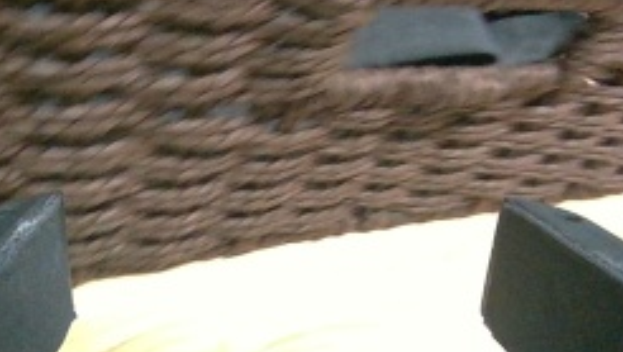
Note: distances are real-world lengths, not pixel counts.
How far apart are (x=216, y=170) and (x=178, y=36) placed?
0.134 ft

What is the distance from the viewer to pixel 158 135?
124 mm

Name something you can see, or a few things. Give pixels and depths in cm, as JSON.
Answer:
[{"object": "basket", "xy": [74, 112], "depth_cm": 10.9}]

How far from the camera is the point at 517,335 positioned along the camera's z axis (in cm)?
9.4

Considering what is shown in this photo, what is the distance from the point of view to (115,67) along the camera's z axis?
0.353 ft

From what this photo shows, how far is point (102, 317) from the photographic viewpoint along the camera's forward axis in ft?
0.483

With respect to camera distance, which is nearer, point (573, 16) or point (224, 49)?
point (224, 49)

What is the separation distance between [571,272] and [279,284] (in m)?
0.104

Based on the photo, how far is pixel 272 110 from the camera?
0.136m

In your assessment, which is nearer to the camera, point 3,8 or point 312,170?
point 3,8

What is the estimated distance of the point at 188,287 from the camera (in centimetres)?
16.3

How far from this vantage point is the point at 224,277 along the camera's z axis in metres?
0.170

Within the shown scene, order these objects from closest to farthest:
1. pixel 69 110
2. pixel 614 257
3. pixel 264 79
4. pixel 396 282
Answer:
pixel 614 257 → pixel 69 110 → pixel 264 79 → pixel 396 282

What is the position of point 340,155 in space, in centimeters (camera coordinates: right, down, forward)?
(0.8, -0.6, 16.2)

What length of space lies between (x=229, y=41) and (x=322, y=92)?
0.103 ft

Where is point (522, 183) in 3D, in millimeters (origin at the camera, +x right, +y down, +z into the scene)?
(79, 3, 222)

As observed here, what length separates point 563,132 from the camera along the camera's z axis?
0.686ft
